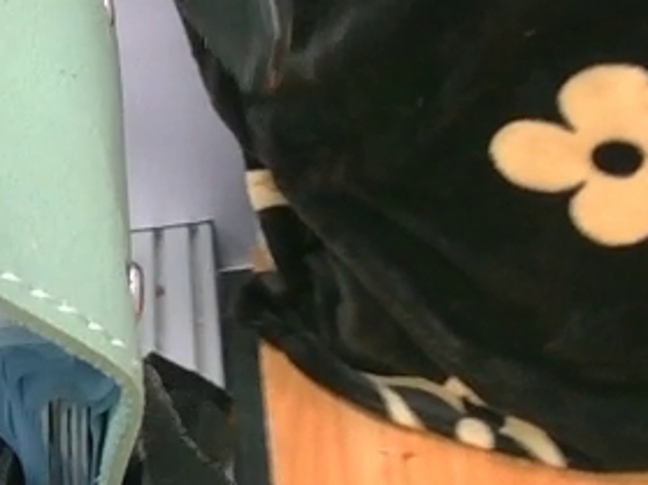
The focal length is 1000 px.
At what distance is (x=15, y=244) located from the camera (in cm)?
9.0

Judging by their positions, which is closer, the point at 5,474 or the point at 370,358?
the point at 5,474

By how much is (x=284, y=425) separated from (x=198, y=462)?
0.59 m

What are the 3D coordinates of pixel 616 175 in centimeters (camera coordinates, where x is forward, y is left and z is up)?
(54.4, -14.3, 3.4)

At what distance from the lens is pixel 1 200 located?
91 mm

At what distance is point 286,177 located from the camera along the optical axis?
65.3cm

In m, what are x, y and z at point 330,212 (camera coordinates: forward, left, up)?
(0.632, -0.001, 0.019)

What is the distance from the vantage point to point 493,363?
2.036ft

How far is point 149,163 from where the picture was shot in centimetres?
79.9

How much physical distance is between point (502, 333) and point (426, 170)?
0.11 meters

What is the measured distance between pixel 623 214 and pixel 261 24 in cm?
40.7

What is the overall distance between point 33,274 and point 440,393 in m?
0.59

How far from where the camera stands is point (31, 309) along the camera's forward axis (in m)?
0.09

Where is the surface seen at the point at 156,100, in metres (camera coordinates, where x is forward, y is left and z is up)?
(0.759, 0.130, 0.109)

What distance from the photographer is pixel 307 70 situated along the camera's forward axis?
1.840ft

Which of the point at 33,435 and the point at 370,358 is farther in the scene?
the point at 370,358

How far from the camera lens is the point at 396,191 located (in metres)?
0.58

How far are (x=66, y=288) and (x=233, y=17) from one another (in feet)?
0.36

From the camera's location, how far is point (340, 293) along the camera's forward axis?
672 mm

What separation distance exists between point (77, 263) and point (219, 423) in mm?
462
